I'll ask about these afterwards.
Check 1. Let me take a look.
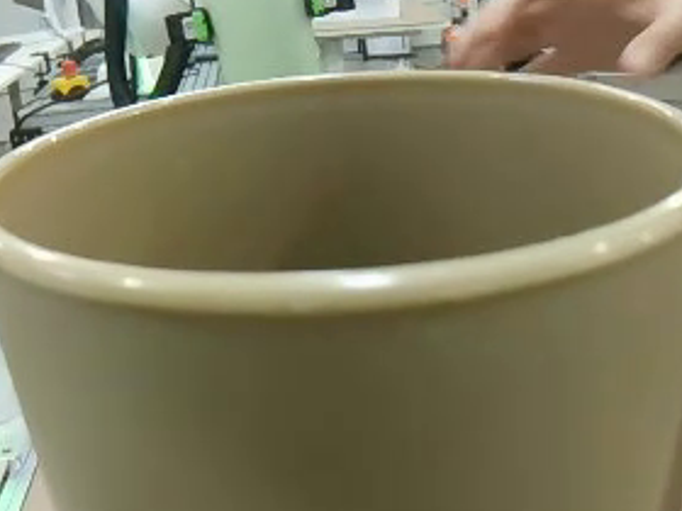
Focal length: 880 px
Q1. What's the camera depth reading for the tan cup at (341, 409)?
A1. Roughly 6.8 cm.

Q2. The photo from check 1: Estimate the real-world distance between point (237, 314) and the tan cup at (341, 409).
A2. Roughly 1.1 cm.

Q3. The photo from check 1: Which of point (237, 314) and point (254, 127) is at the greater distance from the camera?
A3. Point (254, 127).

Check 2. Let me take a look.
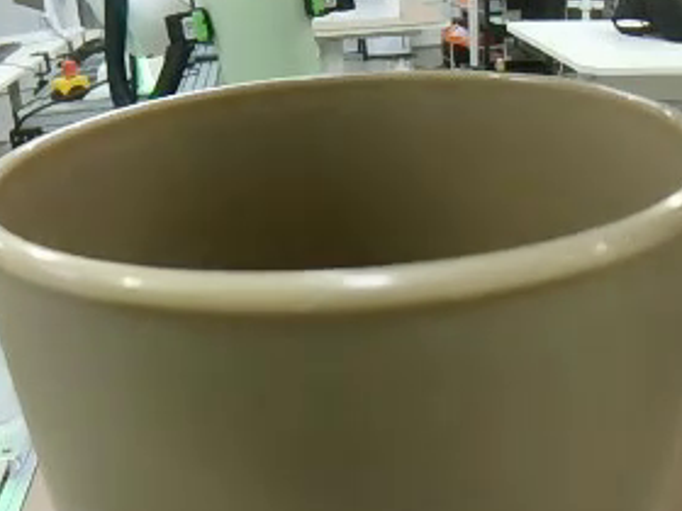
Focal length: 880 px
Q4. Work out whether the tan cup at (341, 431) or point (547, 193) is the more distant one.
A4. Point (547, 193).

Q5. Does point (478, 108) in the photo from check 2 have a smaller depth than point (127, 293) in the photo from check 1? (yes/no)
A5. No.

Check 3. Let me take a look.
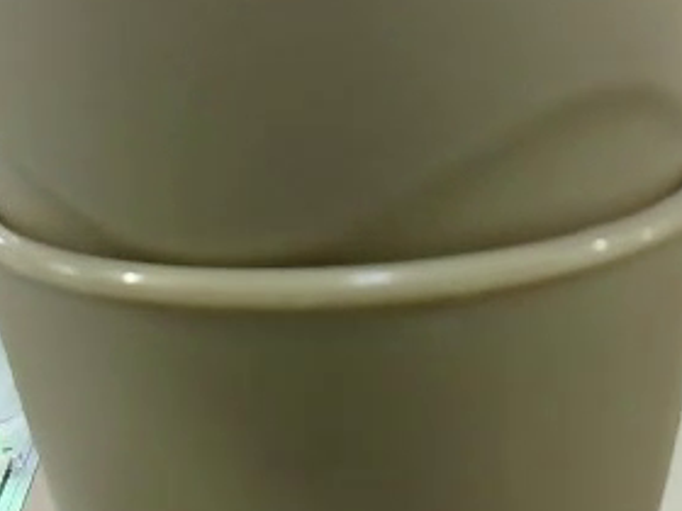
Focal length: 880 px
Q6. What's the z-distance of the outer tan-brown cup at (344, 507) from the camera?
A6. Roughly 7.0 cm.

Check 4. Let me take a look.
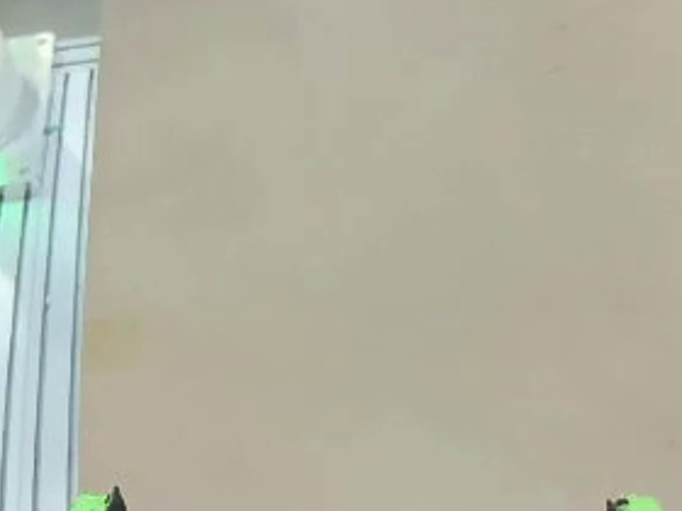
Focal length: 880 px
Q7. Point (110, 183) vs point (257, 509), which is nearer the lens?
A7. Point (257, 509).

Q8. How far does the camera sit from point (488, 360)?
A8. Roughly 59.5 cm.

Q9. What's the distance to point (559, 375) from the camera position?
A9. Roughly 58.7 cm.

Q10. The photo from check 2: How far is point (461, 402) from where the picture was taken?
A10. Roughly 6.8 cm.

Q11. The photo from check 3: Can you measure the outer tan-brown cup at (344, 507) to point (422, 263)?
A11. Roughly 2.2 cm.

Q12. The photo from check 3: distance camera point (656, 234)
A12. Roughly 6.8 cm.

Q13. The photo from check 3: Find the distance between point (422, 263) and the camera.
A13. Roughly 6.4 cm.

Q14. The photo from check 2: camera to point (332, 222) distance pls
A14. Roughly 12.9 cm.

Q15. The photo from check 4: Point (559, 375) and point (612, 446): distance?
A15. Roughly 6.2 cm.

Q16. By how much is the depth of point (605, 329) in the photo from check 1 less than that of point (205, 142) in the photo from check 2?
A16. 5.1 cm.

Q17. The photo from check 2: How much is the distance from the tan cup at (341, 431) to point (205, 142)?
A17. Roughly 6.4 cm.

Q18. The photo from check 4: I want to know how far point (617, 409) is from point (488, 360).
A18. Roughly 9.5 cm.

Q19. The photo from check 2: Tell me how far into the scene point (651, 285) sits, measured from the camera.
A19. Roughly 7.1 cm.

